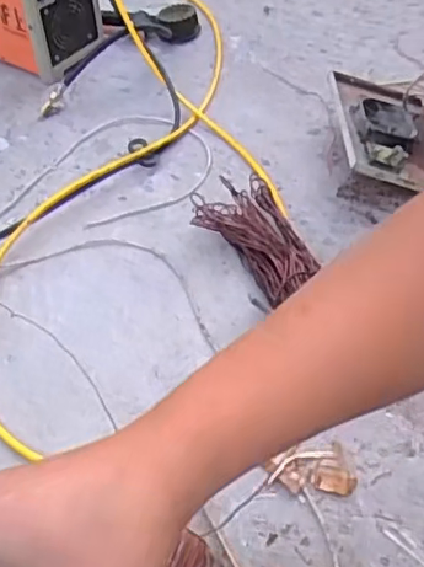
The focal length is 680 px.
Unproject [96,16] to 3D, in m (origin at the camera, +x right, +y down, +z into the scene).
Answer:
(-0.195, -0.448, 1.143)

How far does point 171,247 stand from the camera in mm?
860

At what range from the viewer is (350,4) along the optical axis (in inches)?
49.97

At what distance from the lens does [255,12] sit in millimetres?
1241

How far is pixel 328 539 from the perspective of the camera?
0.621m

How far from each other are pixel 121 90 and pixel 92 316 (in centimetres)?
47.7

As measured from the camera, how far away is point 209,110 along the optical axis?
1.057 m

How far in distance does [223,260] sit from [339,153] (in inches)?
10.70

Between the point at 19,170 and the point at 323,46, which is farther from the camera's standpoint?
the point at 323,46

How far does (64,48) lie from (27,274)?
0.467 m

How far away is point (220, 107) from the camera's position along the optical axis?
1061 millimetres

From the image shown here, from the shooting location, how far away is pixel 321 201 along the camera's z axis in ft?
3.028

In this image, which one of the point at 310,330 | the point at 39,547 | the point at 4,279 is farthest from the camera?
the point at 4,279

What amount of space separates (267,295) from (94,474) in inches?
20.94

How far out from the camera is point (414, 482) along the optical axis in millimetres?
655

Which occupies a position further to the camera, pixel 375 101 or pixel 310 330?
pixel 375 101

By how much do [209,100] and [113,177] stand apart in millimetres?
232

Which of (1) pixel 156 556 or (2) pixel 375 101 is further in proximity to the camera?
(2) pixel 375 101

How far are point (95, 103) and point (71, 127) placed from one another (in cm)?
7.5

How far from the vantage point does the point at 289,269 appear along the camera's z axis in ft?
2.559

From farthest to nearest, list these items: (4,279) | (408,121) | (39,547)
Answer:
(408,121) → (4,279) → (39,547)

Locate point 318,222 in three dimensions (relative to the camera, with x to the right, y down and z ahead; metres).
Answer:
(0.137, -0.079, 0.893)

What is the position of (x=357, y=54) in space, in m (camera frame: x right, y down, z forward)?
(0.240, -0.381, 1.158)
